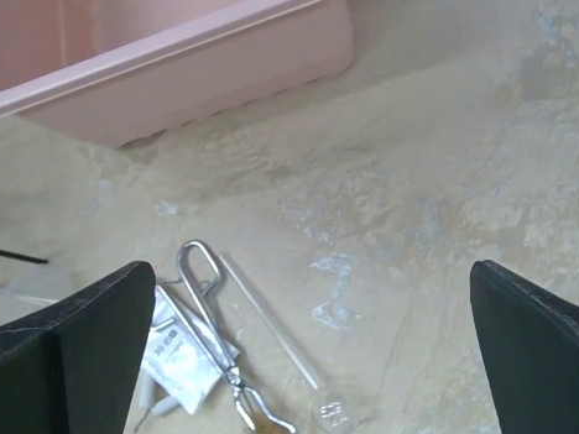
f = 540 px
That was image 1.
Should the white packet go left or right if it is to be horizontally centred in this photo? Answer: right
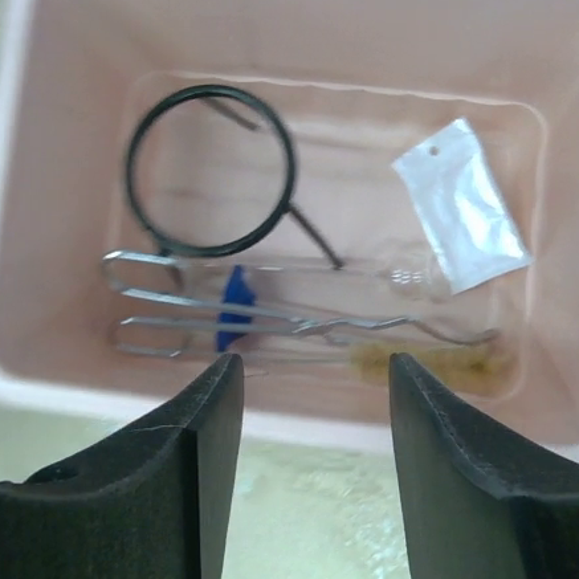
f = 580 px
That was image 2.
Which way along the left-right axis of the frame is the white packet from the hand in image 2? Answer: right
